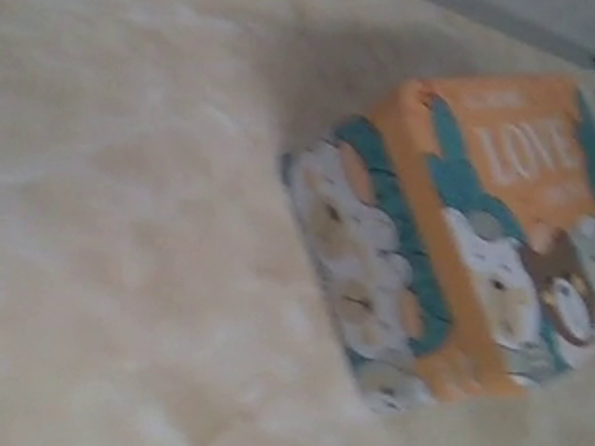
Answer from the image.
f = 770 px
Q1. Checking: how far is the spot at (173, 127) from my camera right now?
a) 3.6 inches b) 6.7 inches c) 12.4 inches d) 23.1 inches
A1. c

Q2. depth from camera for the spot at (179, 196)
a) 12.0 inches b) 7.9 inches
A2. a

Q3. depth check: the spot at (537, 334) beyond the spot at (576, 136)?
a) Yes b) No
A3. b

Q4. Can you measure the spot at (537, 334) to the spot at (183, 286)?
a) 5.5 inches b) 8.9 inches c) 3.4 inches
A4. a

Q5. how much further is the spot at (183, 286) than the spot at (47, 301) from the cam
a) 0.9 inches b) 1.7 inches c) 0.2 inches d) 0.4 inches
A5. b

